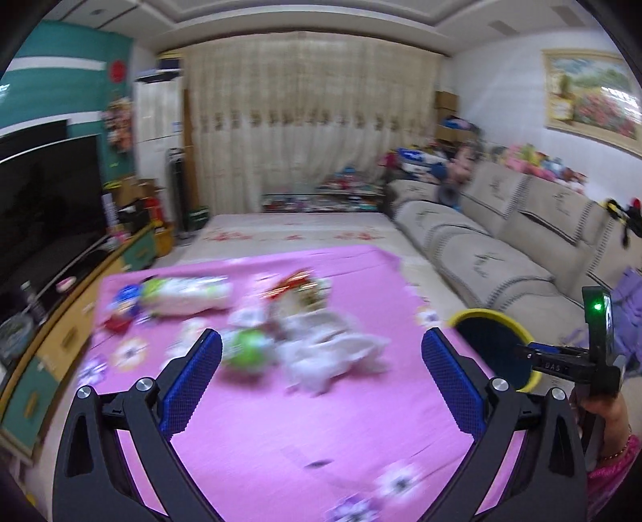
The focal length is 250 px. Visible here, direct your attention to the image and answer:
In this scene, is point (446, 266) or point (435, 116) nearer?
point (446, 266)

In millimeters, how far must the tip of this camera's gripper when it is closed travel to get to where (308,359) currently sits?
158

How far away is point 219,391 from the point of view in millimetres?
246

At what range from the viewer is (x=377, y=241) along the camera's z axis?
1.870 metres

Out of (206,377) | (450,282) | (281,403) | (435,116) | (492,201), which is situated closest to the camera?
(206,377)

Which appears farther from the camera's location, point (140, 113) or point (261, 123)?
point (261, 123)

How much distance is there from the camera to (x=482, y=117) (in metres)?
1.751

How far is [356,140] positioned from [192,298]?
267.0 cm

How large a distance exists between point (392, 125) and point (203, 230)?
90.40 inches

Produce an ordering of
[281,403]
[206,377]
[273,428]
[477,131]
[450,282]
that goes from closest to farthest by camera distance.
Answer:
1. [206,377]
2. [273,428]
3. [281,403]
4. [450,282]
5. [477,131]

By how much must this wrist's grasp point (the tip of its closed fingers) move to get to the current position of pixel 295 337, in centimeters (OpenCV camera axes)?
(-2.9, 5.6, 16.7)

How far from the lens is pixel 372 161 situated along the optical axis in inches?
103.34

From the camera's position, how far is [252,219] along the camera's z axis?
7.500 ft

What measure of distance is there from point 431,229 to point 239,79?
244.9 cm

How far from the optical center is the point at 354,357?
0.270 meters

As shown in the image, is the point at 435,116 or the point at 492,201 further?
the point at 435,116

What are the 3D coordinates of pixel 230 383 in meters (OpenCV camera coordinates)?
(-0.106, 0.142, 0.258)

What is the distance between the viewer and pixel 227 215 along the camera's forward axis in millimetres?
2434

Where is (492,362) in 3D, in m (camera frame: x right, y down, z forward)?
(0.411, 0.231, 0.441)

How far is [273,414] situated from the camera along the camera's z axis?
0.747ft

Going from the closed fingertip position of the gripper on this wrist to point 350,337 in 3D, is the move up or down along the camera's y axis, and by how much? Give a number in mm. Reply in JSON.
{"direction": "down", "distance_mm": 53}

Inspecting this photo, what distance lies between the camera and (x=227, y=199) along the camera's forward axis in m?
2.668

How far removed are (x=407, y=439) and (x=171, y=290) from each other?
0.372 metres

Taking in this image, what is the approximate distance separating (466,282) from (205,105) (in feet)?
9.539

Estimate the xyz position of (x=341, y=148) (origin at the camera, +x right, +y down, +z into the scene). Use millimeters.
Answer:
(259, -1309, 2555)

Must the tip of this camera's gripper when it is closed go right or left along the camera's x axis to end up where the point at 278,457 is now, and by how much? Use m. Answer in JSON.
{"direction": "left", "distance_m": 0.039}

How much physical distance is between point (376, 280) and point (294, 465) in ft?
1.125
